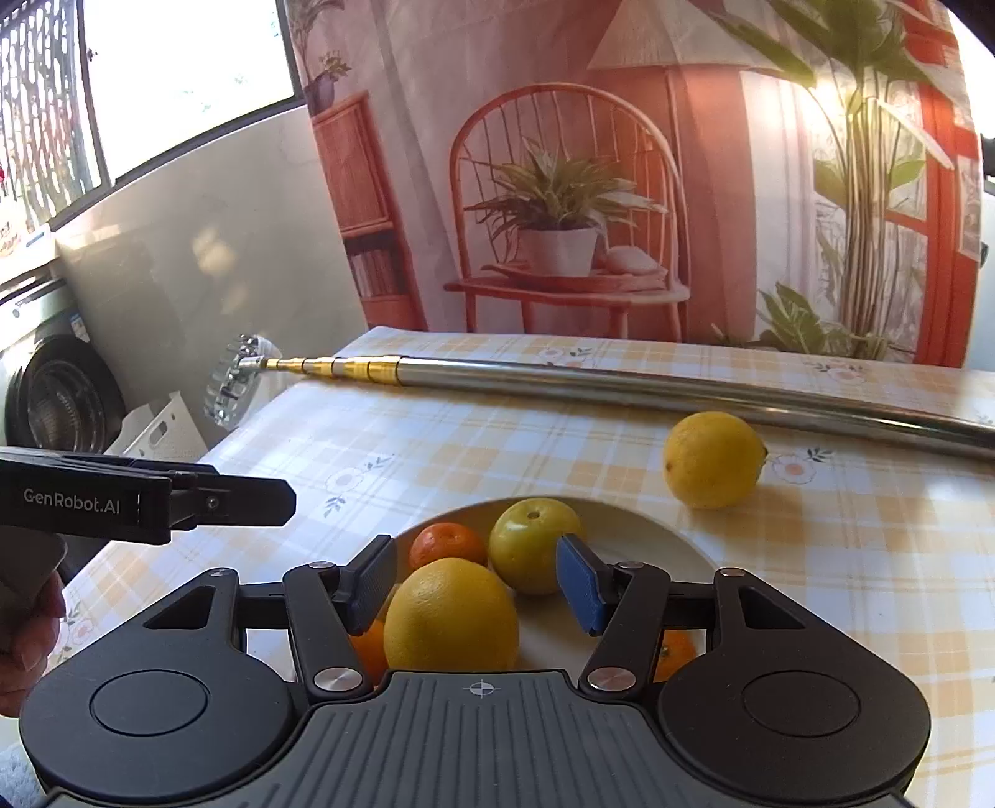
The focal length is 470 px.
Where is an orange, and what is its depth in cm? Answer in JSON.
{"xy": [443, 539], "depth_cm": 22.1}
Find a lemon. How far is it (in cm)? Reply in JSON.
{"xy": [713, 452], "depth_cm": 22.1}
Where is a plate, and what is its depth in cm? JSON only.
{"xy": [551, 638], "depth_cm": 19.7}
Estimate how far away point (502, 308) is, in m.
0.863
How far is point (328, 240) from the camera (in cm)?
114.4
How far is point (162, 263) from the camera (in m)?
1.040
